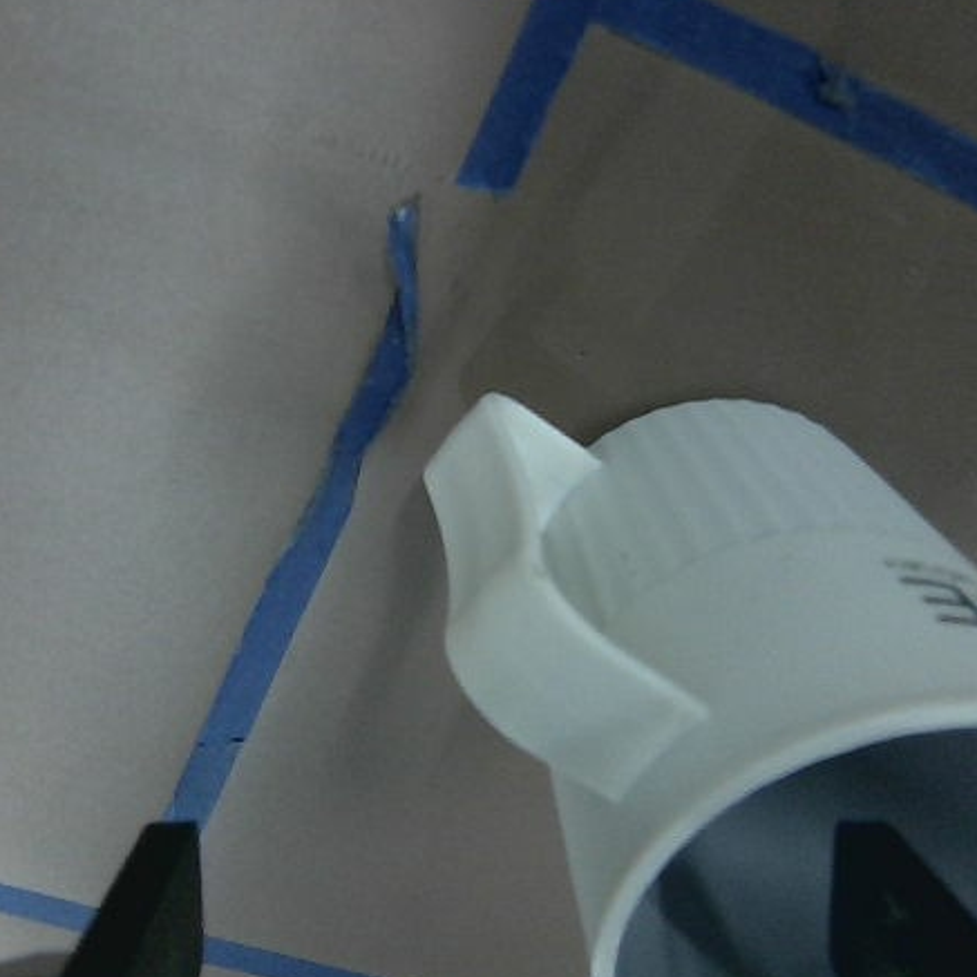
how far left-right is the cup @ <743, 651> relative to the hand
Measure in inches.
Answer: 1.1 right
